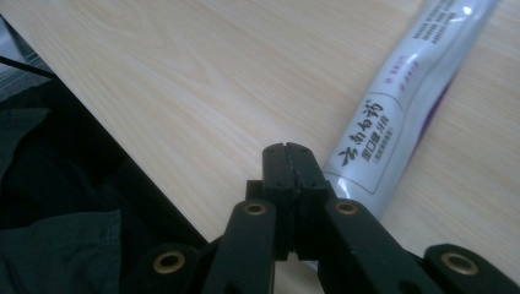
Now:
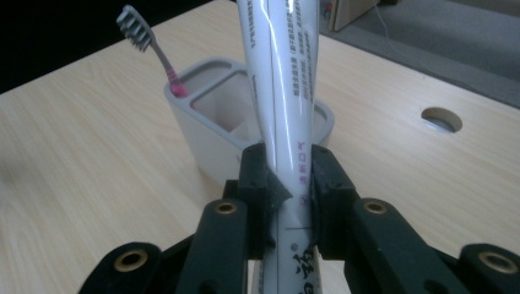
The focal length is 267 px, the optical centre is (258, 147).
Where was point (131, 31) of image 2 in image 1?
out of view
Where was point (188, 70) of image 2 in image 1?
out of view
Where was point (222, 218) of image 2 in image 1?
on the gripper
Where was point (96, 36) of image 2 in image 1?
out of view
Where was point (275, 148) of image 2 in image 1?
moved
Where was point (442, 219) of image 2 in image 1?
out of view
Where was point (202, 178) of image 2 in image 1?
out of view
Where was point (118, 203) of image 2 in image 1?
out of view
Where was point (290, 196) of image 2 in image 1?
moved
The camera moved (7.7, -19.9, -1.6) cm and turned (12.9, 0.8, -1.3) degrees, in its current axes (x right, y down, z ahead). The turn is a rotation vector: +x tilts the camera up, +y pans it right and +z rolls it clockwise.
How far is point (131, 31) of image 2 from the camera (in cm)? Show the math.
In image 1: out of view, so can't triangulate
Estimated depth ≈ 19.5 cm
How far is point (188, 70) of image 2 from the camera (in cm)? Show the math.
In image 1: out of view, so can't triangulate
Estimated depth ≈ 25.6 cm
